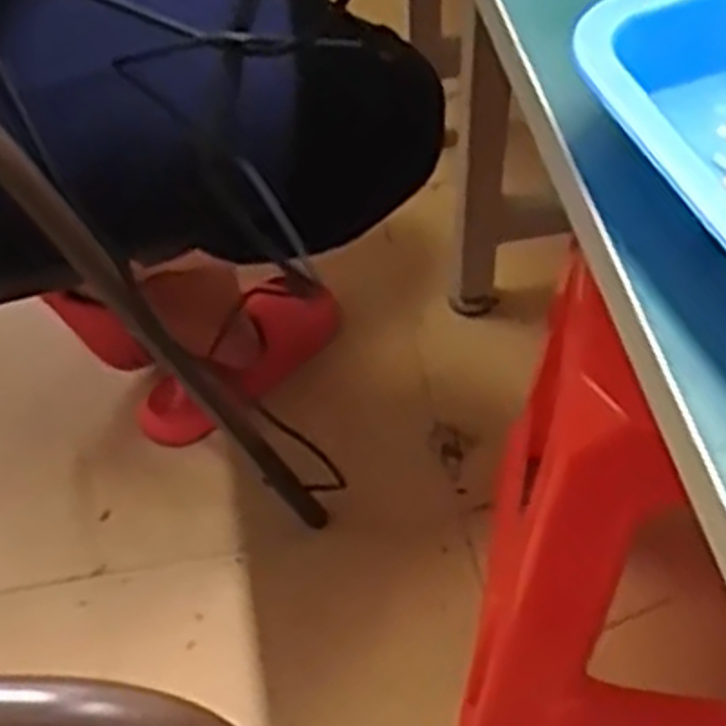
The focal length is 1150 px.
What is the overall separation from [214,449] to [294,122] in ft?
1.72

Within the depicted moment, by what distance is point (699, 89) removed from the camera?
0.41 meters

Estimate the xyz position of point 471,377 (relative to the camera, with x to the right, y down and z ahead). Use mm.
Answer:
(121, 17, 1279)

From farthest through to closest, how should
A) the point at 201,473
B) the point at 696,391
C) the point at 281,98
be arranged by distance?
the point at 201,473
the point at 281,98
the point at 696,391

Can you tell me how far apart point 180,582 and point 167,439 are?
18.3 centimetres

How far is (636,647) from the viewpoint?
1.08 meters

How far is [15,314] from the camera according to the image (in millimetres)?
1295

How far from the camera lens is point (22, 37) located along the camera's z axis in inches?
28.15

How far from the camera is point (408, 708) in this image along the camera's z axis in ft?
3.52

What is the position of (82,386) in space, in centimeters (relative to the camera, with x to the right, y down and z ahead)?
(-33.3, 2.9, 137.5)

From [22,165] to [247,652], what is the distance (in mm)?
565

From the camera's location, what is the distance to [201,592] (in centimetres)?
115.1

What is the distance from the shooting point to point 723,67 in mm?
412

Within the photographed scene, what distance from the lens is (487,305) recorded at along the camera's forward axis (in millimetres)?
1372

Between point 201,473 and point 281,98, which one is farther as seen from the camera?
point 201,473

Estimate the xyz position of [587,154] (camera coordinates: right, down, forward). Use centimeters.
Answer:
(7.8, -7.2, 40.1)

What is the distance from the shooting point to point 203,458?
1.27 metres

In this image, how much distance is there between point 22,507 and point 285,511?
0.30 meters

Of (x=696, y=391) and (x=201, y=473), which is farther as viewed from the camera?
(x=201, y=473)

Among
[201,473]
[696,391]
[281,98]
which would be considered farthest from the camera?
[201,473]

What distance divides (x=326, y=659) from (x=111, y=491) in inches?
12.58

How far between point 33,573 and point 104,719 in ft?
2.60
